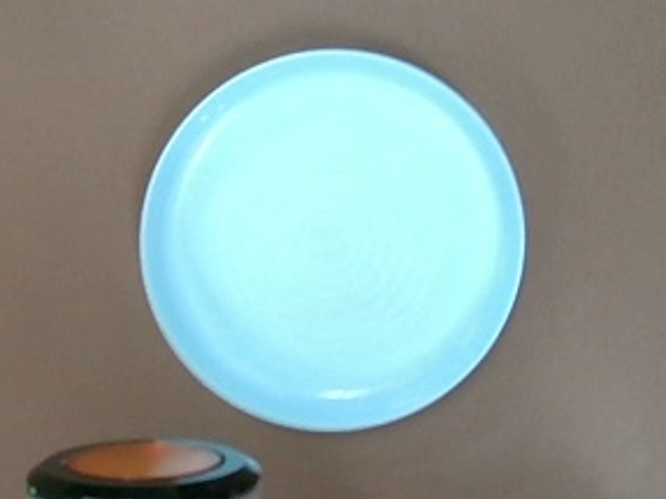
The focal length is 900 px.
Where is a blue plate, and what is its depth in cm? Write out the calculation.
Position in the image: (333, 230)
Endpoints: (140, 240), (523, 240)
Size in the image = 523 − 140 = 383 px
Actual size ≈ 18.6 cm
Distance from the camera = focal length × actual size ÷ size in the image = 900 × 18.6 ÷ 383 = 43.7 cm
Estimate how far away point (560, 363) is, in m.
0.45
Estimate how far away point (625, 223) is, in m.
0.43
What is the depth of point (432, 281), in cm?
44.8
